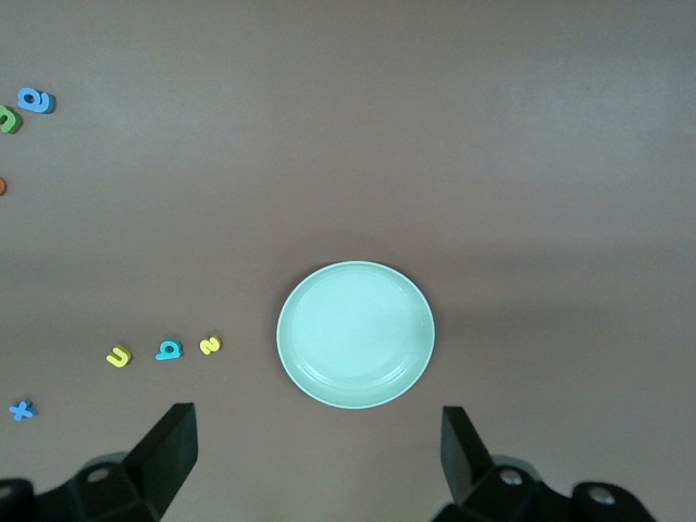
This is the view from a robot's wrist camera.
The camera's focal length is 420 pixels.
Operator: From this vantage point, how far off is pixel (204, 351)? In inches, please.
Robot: 21.6
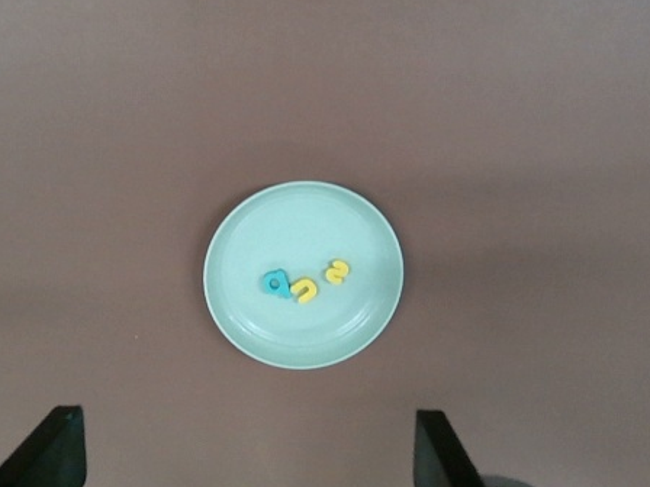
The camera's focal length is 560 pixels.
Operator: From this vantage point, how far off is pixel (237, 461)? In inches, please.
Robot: 25.4
